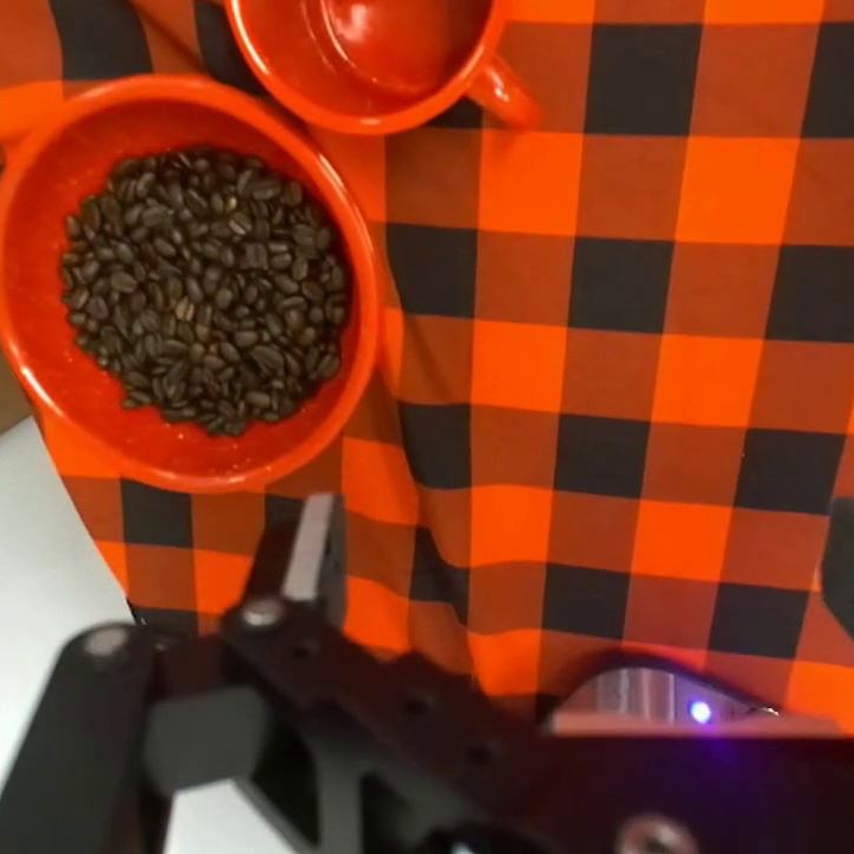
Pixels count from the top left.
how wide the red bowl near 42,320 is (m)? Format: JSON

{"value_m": 0.169}

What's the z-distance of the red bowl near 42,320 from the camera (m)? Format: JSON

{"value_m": 0.375}

